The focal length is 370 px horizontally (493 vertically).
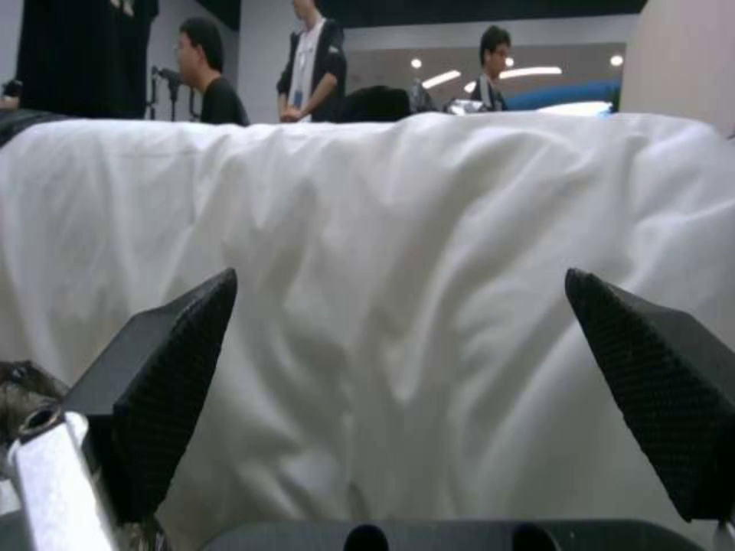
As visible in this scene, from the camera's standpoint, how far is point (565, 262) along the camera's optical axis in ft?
0.697

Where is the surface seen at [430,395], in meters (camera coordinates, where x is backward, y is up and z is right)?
(-0.224, -0.053, 0.036)

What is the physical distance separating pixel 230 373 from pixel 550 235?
224 mm

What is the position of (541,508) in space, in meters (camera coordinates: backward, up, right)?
(-0.199, -0.093, 0.091)

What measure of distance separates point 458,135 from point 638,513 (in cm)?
19.1

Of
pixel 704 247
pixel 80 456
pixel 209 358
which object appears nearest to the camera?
pixel 80 456

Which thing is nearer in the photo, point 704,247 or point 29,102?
point 704,247

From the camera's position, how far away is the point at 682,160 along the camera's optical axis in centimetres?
21.2

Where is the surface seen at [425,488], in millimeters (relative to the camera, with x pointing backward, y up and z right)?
(-220, -94, 32)

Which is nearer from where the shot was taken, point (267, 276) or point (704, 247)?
point (704, 247)

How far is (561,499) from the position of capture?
0.197 metres

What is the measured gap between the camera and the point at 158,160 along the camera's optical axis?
13.10 inches

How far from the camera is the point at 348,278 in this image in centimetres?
25.1

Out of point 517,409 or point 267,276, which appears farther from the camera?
point 267,276

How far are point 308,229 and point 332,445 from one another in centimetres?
11.2

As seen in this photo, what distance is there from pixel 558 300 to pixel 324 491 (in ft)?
0.555

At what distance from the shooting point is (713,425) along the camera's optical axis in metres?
0.071

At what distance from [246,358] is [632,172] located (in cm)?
26.4

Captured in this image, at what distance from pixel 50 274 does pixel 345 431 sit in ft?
1.031

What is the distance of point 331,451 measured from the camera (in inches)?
9.60

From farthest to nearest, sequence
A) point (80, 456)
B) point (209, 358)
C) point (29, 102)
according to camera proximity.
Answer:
point (29, 102) > point (209, 358) > point (80, 456)

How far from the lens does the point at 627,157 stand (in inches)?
8.73

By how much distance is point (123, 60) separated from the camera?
3.908 ft
